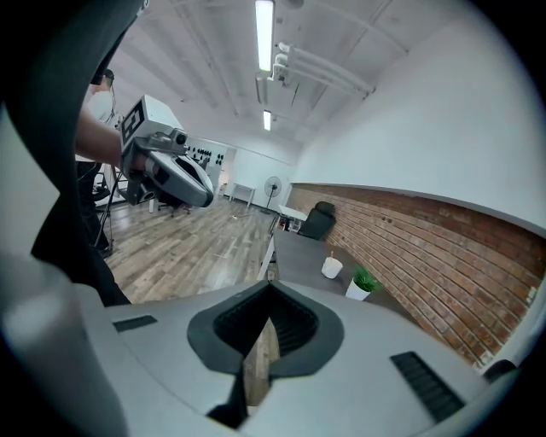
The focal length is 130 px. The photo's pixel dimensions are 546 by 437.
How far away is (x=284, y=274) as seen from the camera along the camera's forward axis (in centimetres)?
57.6

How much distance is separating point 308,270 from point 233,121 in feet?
18.535

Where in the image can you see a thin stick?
(331, 258)

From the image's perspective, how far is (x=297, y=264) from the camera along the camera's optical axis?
0.699 m

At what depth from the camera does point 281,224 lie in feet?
9.595

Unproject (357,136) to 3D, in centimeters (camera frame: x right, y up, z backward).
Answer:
(104.9, 103.3, -128.6)

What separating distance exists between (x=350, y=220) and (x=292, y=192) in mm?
3378

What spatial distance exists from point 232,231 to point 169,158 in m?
2.438

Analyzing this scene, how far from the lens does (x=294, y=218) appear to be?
2.068m

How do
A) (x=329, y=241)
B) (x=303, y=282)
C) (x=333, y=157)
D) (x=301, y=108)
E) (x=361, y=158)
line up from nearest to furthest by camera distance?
(x=303, y=282)
(x=361, y=158)
(x=329, y=241)
(x=333, y=157)
(x=301, y=108)

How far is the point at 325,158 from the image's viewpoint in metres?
2.125

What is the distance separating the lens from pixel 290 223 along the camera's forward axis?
7.122 ft

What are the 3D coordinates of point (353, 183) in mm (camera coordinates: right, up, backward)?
(854, 377, -1217)

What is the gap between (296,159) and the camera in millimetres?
4565

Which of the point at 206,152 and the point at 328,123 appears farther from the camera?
the point at 206,152

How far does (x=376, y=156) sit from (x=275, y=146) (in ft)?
13.846

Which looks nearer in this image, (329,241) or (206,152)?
(329,241)

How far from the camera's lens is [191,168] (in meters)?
0.184
